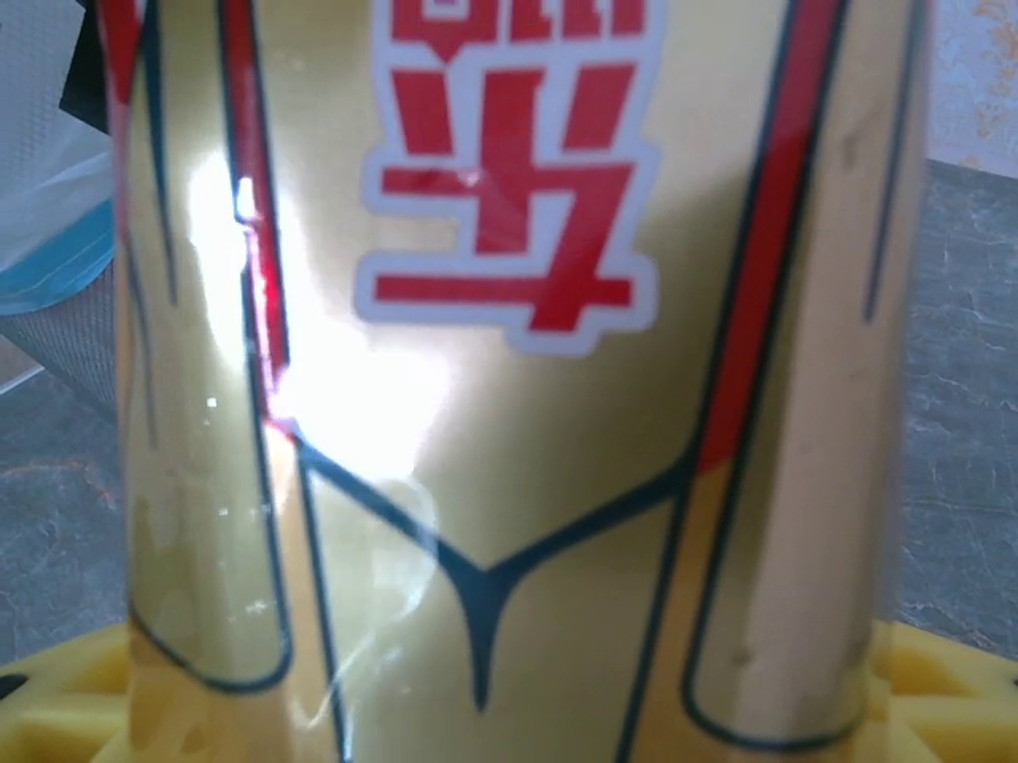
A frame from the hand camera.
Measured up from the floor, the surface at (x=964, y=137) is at 16 mm.
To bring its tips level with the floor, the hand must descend 193 mm.
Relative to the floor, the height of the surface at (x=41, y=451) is 0 mm.
